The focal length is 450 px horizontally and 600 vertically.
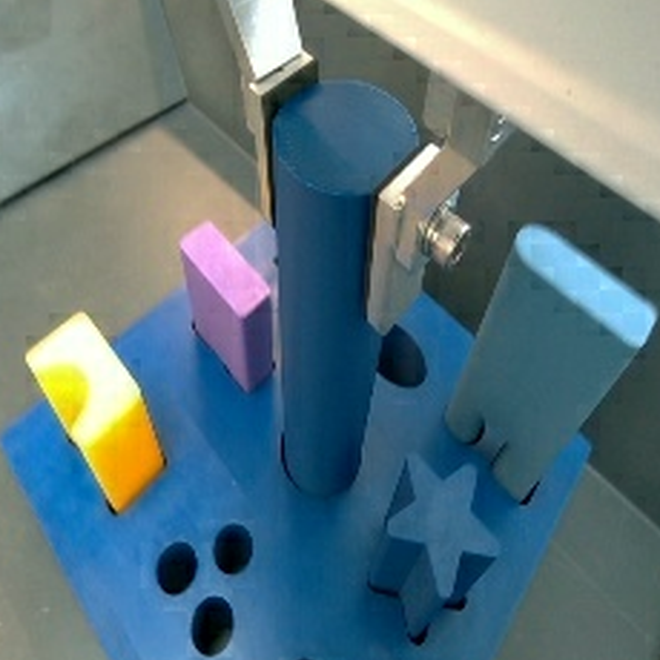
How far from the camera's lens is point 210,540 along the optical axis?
0.21 m

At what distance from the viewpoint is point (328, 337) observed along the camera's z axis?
146 mm

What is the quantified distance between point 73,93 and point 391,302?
406 mm

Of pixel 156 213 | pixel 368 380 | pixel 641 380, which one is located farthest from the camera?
pixel 156 213

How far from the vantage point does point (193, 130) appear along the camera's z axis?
0.45 meters

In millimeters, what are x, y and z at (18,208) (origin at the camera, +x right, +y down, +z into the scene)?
(-268, -79, 374)

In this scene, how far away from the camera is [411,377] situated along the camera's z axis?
0.970 feet

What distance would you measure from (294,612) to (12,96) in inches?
15.72

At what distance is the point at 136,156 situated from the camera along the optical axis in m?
0.42

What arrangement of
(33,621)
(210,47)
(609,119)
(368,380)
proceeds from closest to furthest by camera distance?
(609,119)
(368,380)
(33,621)
(210,47)

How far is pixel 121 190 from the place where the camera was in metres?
0.40

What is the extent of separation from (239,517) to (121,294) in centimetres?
19.2

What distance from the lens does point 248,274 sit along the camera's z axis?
8.88 inches

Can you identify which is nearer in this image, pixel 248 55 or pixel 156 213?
pixel 248 55

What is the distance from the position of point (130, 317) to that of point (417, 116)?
236 mm

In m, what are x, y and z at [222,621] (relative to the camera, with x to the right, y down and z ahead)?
(-0.054, 0.109, 0.220)

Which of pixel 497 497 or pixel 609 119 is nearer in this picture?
pixel 609 119

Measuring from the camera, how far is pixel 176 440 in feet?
0.77

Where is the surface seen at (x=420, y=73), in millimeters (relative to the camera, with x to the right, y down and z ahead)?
(61, -130, 304)

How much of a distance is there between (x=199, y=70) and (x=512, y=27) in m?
0.43

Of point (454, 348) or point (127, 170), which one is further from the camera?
point (127, 170)

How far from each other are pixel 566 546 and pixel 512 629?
2.24 inches

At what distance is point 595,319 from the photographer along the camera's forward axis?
6.42 inches
